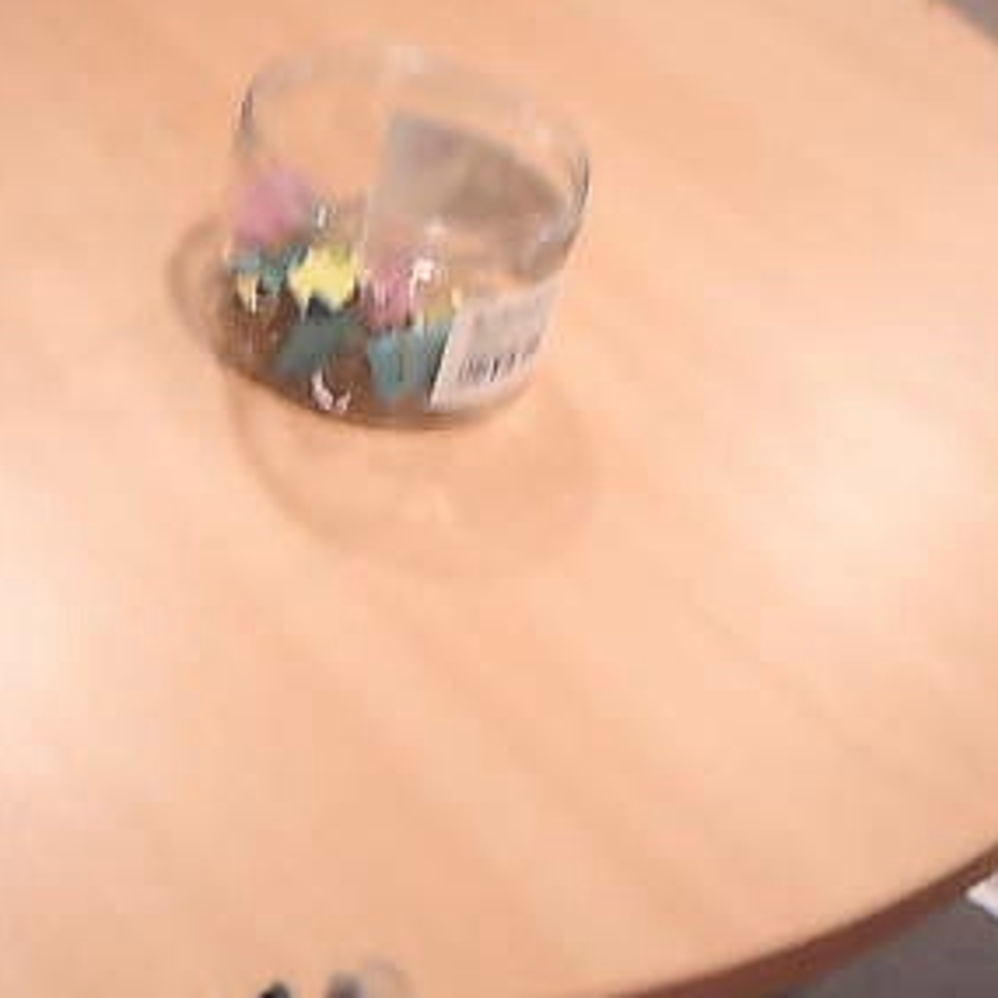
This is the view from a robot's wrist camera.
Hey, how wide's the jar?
Approx. 9 cm
